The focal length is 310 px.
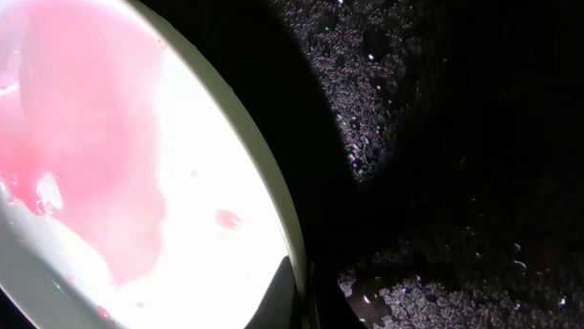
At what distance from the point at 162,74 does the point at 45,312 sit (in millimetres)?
153

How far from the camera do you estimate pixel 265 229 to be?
0.323ft

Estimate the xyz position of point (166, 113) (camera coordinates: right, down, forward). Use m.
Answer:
(-0.039, -0.016, 0.097)

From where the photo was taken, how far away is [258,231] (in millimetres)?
100

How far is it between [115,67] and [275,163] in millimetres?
60

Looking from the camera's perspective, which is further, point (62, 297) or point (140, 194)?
point (62, 297)

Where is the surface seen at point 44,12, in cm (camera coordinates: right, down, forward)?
(-8.2, -5.0, 10.3)

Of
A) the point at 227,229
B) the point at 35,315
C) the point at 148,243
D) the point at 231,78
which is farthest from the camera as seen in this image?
the point at 35,315

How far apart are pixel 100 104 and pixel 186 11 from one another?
4.9 cm

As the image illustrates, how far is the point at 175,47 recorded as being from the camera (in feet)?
0.282

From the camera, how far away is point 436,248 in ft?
0.270

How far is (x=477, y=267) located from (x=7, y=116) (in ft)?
0.617

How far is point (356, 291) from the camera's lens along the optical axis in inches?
3.86

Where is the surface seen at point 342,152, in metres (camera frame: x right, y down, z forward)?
(0.013, -0.003, 0.083)

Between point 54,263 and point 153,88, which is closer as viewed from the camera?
point 153,88

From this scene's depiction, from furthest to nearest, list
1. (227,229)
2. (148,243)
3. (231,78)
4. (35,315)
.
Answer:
1. (35,315)
2. (148,243)
3. (227,229)
4. (231,78)

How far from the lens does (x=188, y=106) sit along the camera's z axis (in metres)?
0.092

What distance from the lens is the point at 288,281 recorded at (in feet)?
0.243

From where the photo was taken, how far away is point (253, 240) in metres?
0.102

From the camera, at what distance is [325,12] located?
0.071 m

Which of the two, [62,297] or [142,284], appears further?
[62,297]

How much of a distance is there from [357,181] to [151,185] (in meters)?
0.074

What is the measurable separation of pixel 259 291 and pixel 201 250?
0.026 m
